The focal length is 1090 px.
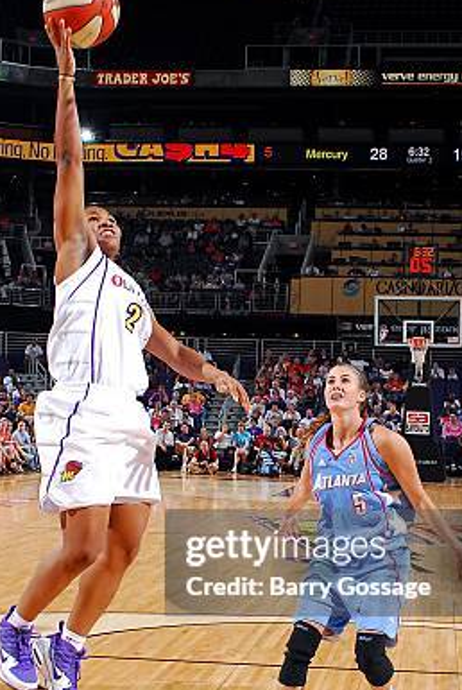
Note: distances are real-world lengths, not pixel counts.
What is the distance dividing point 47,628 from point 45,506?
3335 mm

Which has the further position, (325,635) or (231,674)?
(231,674)

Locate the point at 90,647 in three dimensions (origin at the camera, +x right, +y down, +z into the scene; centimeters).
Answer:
(-86, 186, 664)

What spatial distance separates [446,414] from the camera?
2214 centimetres

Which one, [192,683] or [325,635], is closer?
[325,635]

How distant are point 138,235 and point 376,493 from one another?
91.0 ft

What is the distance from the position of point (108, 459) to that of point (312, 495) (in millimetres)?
1242

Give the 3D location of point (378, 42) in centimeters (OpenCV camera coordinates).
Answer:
(433, -886, 3219)

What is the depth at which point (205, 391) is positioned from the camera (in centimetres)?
2494

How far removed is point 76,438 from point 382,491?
1.46 meters

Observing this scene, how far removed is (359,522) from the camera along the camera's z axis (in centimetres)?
465

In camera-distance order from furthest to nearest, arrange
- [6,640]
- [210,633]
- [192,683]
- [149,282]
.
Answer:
[149,282] > [210,633] > [192,683] > [6,640]

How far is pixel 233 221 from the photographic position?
3323cm

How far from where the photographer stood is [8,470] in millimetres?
20780

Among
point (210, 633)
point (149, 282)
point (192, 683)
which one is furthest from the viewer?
point (149, 282)

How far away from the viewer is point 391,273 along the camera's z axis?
92.1ft

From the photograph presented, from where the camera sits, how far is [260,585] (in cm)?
961

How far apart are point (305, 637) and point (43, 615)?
11.4 ft

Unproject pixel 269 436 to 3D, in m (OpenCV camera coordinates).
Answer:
(0.78, 1.84, 21.91)

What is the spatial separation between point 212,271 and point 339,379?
85.4 ft

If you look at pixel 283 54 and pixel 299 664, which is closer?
pixel 299 664

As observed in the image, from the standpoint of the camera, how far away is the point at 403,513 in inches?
545

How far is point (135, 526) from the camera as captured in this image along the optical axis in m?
4.26
